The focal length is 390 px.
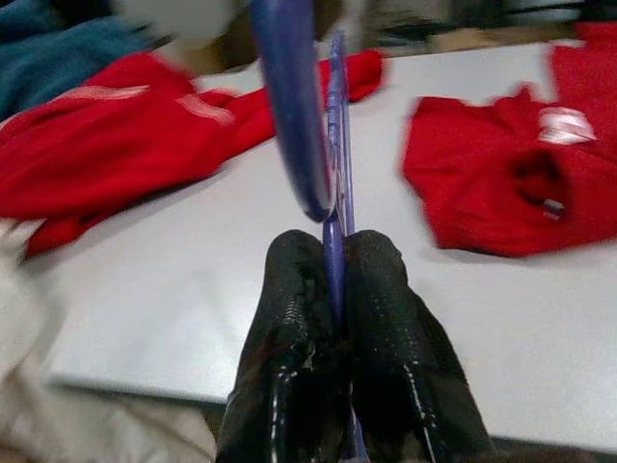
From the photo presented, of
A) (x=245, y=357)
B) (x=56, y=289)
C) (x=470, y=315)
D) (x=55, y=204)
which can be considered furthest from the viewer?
(x=55, y=204)

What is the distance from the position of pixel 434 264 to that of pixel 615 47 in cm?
51.1

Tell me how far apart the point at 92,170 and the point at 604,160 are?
421mm

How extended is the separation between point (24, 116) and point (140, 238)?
0.199 meters

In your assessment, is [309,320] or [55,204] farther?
[55,204]

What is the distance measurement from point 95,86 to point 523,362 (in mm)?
480

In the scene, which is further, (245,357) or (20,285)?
(20,285)

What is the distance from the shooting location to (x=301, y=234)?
8.6 cm

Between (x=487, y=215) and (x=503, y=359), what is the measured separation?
0.388 feet

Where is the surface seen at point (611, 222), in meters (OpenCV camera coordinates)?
(0.203, -0.004, 0.260)

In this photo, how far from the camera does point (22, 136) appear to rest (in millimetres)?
366

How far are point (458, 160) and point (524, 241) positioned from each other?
0.386 feet

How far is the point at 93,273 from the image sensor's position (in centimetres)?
29.8

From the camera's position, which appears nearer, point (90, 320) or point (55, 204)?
point (90, 320)

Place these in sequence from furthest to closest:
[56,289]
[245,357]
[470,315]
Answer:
1. [56,289]
2. [470,315]
3. [245,357]

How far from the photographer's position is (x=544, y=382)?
192 mm

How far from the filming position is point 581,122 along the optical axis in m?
0.375

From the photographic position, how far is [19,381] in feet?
0.792

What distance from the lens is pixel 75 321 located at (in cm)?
26.0

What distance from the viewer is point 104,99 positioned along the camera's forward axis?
406 mm

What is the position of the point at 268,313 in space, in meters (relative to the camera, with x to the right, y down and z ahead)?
(-0.007, 0.014, 0.066)

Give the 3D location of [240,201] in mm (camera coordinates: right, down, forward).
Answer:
(-61, -25, 357)

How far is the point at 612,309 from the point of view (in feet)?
0.727
